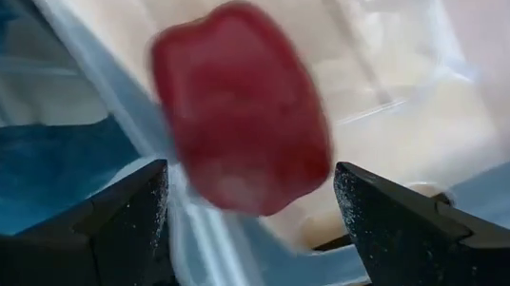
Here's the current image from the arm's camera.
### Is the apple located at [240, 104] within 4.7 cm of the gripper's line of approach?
yes

